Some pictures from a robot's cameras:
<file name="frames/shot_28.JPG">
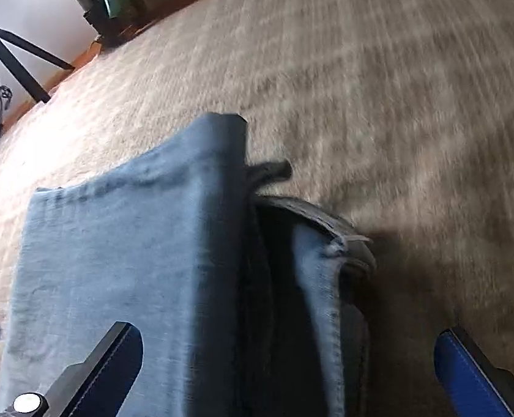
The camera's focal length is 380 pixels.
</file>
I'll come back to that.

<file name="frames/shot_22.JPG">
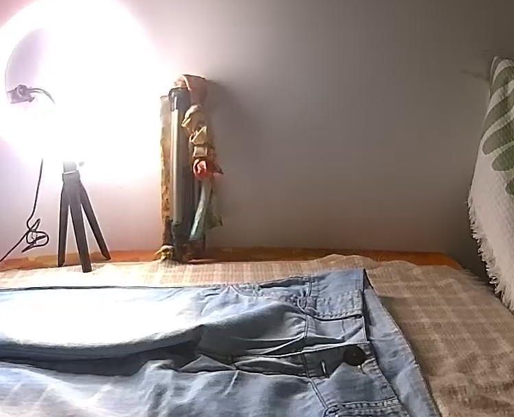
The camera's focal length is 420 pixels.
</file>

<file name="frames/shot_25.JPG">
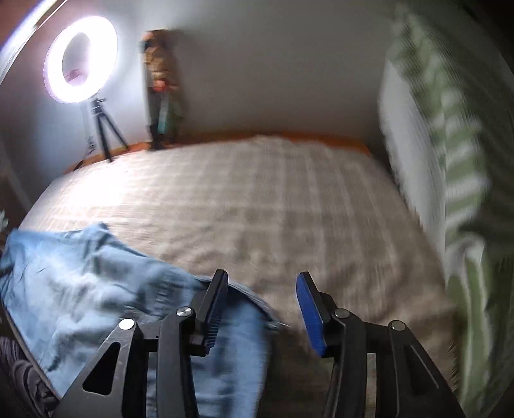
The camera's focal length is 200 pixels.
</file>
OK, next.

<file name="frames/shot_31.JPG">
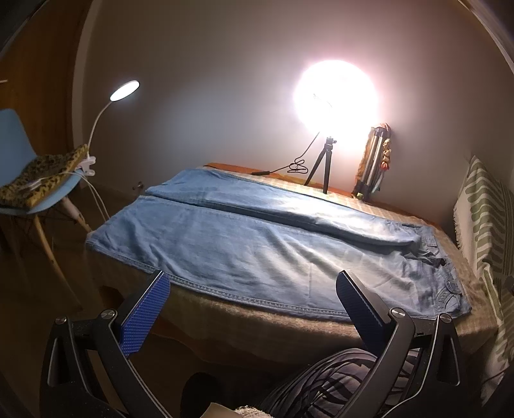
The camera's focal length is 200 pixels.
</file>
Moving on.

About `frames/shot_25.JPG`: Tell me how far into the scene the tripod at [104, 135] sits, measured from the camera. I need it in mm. It's about 430 mm away.
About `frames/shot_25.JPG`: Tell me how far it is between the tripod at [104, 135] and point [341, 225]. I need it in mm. The distance is about 665 mm.
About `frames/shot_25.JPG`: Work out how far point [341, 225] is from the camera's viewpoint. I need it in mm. Depth: 244 mm.
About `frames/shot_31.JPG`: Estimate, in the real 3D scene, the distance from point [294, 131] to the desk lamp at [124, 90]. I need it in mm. About 607 mm apart.
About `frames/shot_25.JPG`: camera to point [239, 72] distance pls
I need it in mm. That's 382 mm.
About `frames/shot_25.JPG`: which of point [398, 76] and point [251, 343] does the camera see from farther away I'd go with point [398, 76].
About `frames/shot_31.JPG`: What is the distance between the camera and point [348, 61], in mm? 476 mm, roughly.
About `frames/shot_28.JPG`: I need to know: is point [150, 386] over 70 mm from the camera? Yes
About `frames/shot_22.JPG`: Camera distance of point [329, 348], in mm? About 425 mm from the camera.
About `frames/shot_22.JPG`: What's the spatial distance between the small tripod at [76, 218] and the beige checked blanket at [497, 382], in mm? Around 711 mm.
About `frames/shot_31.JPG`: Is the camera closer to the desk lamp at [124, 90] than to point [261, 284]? No
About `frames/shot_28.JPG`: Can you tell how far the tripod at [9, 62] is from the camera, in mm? Its depth is about 497 mm.
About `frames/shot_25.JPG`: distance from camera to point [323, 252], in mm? Approximately 218 mm.
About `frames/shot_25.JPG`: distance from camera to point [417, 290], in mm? It's about 168 mm away.
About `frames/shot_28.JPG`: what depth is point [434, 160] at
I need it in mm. Close to 173 mm.
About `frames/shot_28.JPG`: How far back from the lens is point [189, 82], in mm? 319 mm from the camera.
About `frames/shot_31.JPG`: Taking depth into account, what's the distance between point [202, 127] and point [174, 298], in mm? Around 724 mm.
